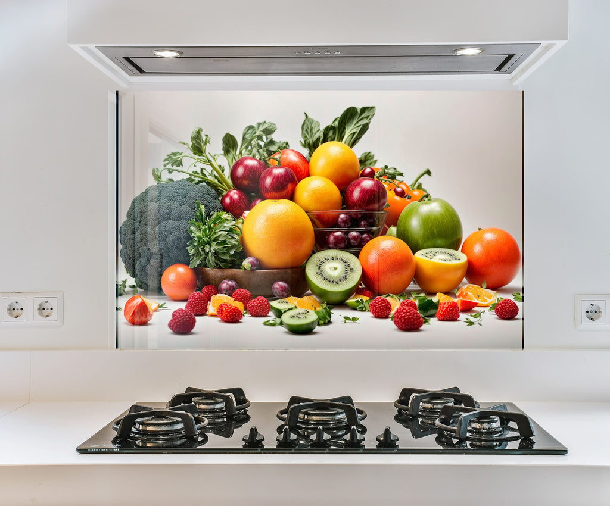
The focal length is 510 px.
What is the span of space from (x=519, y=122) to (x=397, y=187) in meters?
0.33

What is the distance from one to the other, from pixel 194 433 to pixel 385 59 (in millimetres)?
840

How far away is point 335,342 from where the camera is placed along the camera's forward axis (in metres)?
1.22

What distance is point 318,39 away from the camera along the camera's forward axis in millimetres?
964

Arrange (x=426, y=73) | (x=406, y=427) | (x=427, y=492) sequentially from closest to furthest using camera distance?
(x=427, y=492) < (x=406, y=427) < (x=426, y=73)

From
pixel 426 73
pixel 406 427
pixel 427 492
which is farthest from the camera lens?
pixel 426 73

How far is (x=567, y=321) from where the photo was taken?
4.06ft

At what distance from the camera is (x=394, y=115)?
4.06 feet

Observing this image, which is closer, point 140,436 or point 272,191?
point 140,436

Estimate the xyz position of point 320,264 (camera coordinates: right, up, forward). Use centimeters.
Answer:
(4, -3, 122)

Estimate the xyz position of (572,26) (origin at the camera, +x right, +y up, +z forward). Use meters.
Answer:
(0.64, 0.55, 1.23)

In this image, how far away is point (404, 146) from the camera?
1.24 meters

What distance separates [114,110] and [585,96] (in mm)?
1139

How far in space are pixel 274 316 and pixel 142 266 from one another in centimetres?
34

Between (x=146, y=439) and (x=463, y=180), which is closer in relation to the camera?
(x=146, y=439)

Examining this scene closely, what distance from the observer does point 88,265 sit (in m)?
1.26

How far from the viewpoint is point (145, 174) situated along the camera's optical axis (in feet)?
4.10

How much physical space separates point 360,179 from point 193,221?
0.41 metres

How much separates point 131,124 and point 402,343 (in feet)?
2.77

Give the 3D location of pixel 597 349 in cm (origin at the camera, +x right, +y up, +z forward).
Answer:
(70, -23, 123)

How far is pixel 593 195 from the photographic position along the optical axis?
123cm

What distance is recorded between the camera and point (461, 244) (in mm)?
1244
